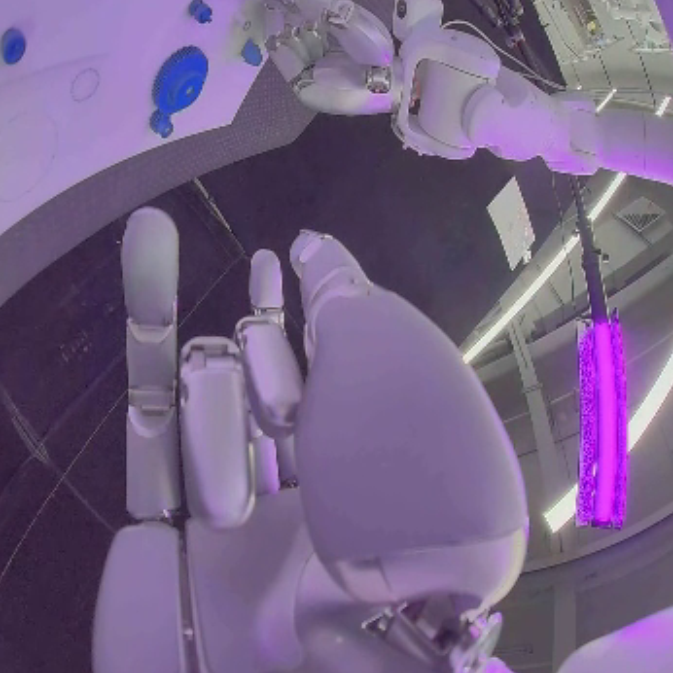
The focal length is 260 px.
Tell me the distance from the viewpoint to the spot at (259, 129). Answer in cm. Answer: 46.0 centimetres
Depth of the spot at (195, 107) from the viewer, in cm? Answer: 24.5 centimetres
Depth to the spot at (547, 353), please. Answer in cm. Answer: 235.8 centimetres
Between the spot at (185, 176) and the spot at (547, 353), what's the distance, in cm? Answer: 327.4 centimetres
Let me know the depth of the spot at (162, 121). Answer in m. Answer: 0.197 metres
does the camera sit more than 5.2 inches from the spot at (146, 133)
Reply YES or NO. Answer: YES
